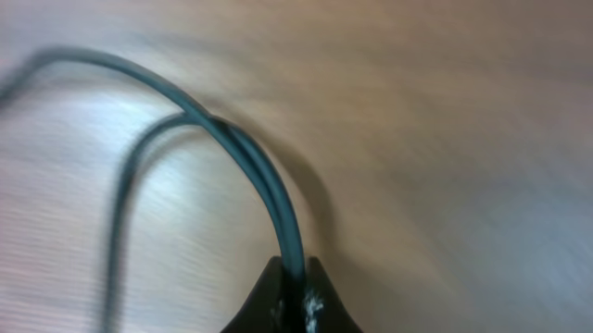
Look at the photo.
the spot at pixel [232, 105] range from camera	11.1 centimetres.
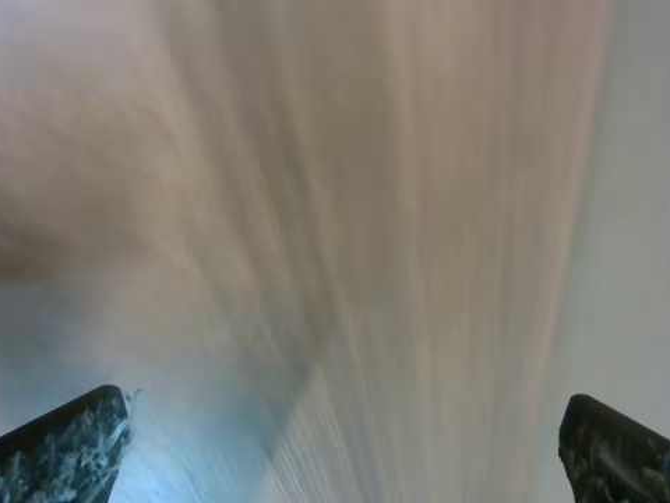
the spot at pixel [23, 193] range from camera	10.0 centimetres.
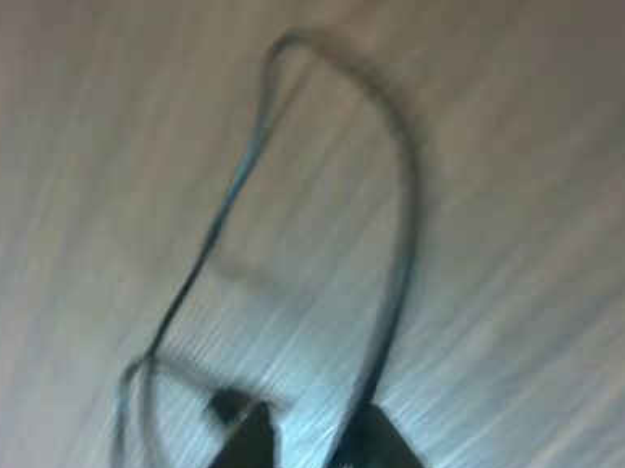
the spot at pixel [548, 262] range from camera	15.8 centimetres.
